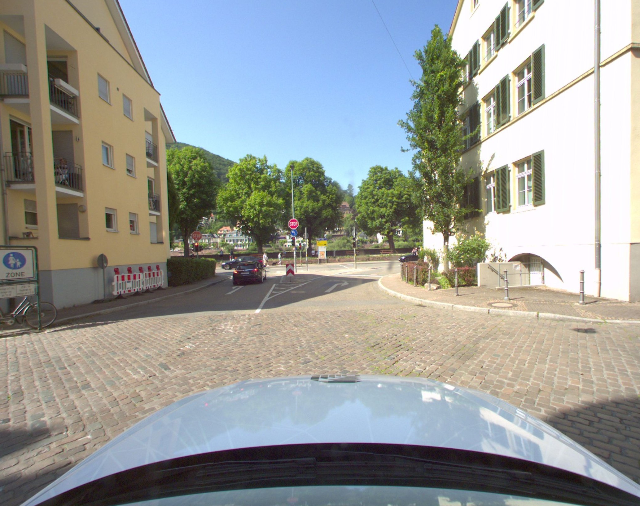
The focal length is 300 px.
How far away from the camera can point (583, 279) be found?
24.4 ft

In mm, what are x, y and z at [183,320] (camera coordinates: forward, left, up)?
(8015, 3577, -1764)

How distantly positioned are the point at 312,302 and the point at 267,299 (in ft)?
6.85

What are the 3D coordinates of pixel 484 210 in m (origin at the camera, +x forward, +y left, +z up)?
(13.71, -7.62, 1.92)

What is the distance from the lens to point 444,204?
44.7ft

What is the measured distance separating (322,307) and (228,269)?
2926 centimetres

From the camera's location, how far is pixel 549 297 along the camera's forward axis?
832 centimetres

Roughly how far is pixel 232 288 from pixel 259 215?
89.9 feet

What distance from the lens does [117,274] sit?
13211 millimetres

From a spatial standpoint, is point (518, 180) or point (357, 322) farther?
point (518, 180)

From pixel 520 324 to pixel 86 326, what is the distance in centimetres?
1050

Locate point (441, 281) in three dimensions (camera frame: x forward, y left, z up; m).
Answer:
(12.75, -5.25, -1.24)

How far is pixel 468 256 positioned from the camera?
1208 cm

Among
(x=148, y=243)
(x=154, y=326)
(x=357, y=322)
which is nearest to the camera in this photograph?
(x=357, y=322)

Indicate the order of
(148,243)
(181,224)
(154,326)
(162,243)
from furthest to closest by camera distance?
(181,224) → (162,243) → (148,243) → (154,326)

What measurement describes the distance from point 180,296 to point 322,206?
31883 mm

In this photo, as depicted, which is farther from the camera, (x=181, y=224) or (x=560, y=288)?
(x=181, y=224)

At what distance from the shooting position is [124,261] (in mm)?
14264

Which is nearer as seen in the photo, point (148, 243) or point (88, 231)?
point (88, 231)

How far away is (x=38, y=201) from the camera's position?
10.3 meters

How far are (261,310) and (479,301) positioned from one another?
6.49 metres

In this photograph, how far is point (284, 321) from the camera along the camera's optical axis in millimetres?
7443

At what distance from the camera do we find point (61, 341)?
6.54 m
